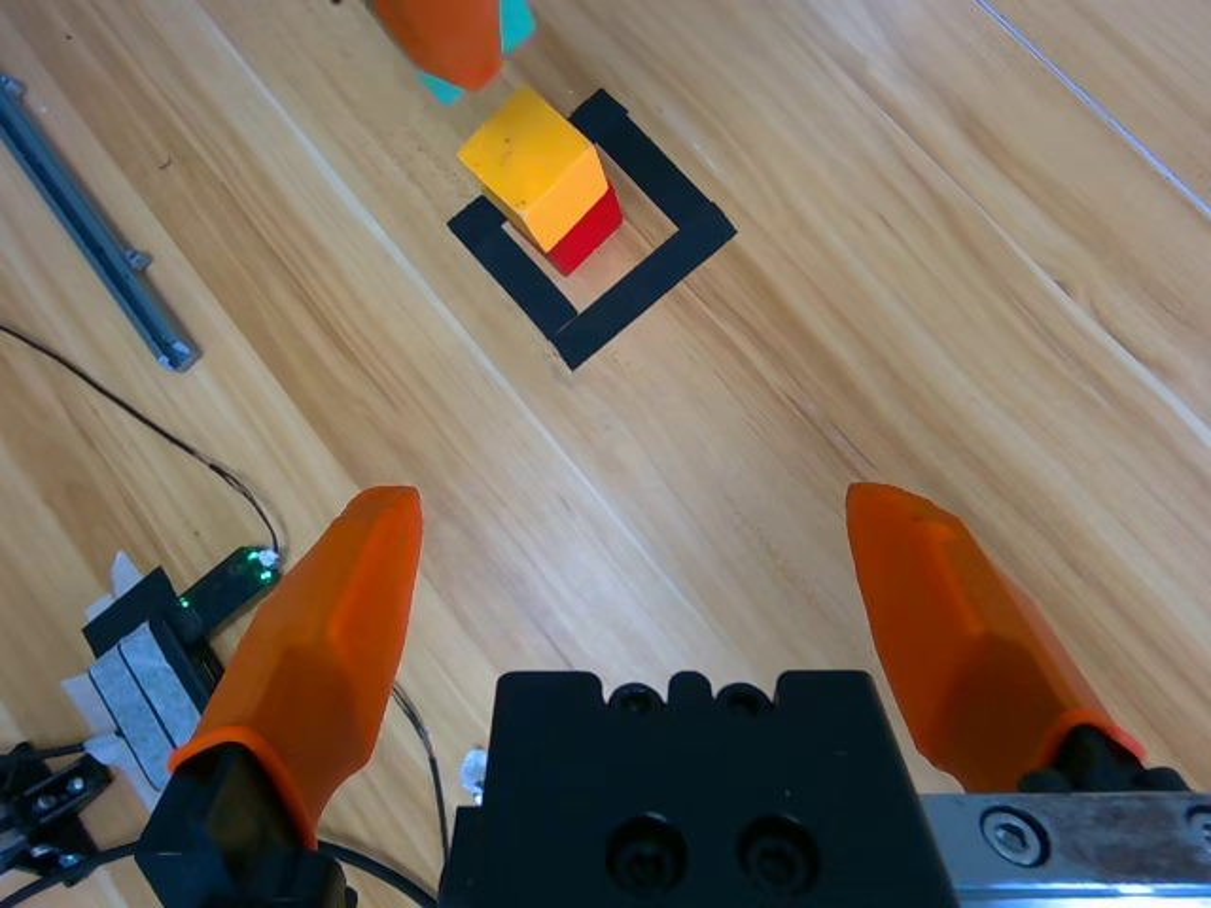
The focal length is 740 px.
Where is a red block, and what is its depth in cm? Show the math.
Position in the image: (595, 227)
Edge pixels: (557, 267), (618, 202)
Size in the image = √((618 − 557)² + (267 − 202)²) = 89 px
Real size ≈ 4.1 cm
Depth = focal length × real size / size in the image = 740 × 4.1 / 89 = 34.1 cm
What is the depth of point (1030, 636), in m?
0.101
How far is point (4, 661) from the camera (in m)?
0.391
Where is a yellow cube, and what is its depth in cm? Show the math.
Position in the image: (540, 171)
Edge pixels: (488, 120), (583, 215)
Size in the image = √((583 − 488)² + (215 − 120)²) = 134 px
Real size ≈ 5.2 cm
Depth = focal length × real size / size in the image = 740 × 5.2 / 134 = 28.7 cm
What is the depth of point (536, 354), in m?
0.361
